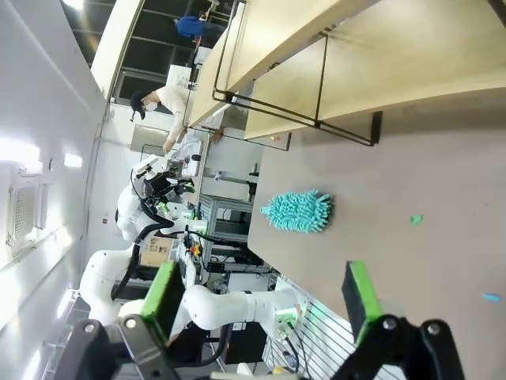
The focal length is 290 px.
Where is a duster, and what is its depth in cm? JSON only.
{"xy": [297, 210], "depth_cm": 74.9}
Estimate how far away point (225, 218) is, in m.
2.973
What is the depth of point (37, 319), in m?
2.306
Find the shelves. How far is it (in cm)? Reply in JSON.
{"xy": [380, 71], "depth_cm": 36.3}
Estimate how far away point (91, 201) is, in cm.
379.4
